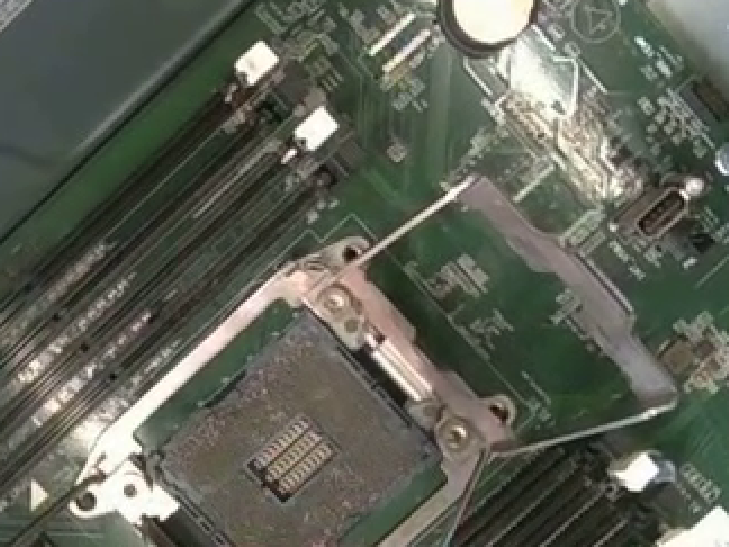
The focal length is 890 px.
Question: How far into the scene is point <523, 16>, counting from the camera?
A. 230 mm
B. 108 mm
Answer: A

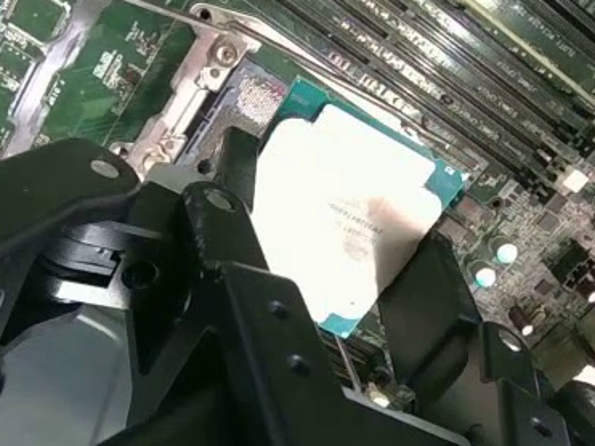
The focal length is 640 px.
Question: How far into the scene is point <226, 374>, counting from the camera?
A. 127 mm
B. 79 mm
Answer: B

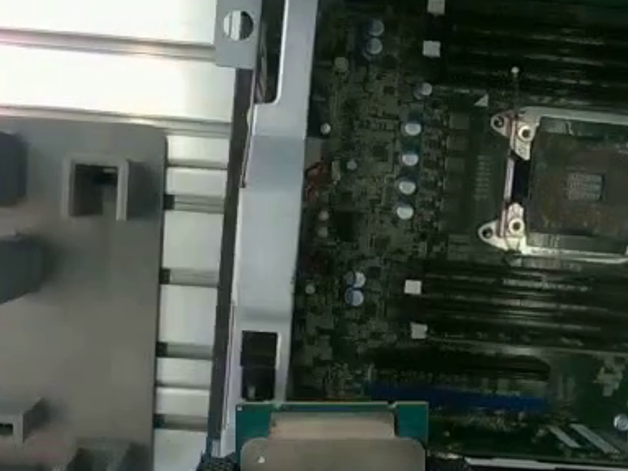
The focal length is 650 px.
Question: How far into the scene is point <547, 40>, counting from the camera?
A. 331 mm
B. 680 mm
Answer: A

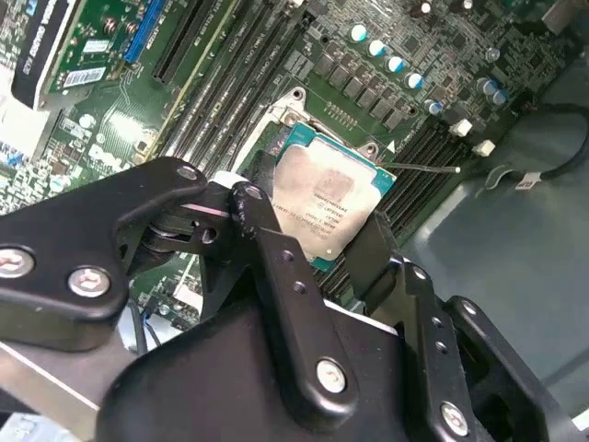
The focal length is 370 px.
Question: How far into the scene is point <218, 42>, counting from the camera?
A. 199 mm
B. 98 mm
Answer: A

